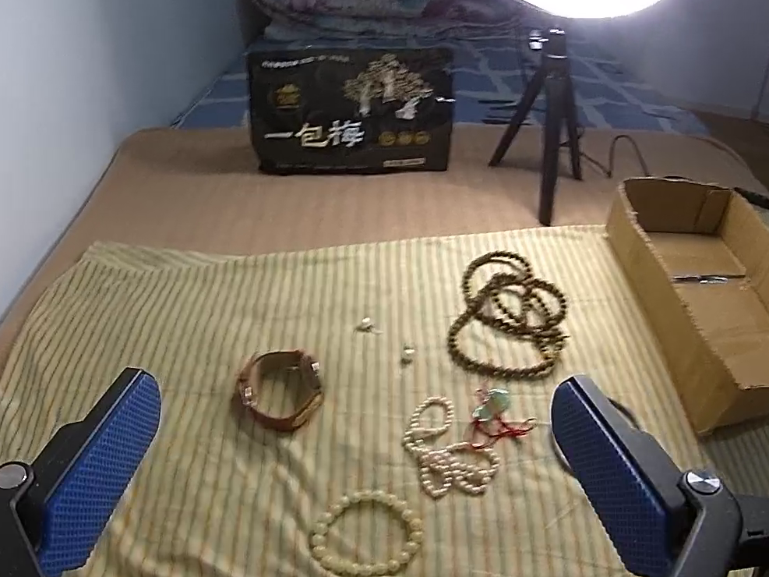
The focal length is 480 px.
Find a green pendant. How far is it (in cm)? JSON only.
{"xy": [492, 410], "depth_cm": 30.2}
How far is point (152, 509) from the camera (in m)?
0.249
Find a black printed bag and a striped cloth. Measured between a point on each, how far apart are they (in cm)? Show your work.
Black printed bag: pixel (353, 110), depth ≈ 53.2 cm
Striped cloth: pixel (209, 575), depth ≈ 21.7 cm
Gap across the image ≈ 34.8 cm
Depth gap = 53.2 − 21.7 = 31.5 cm
Straight-line distance = √(gap across the image² + depth gap²) = √(34.8² + 31.5²) = 46.9 cm
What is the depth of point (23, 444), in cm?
27.6
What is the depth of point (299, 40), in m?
1.150
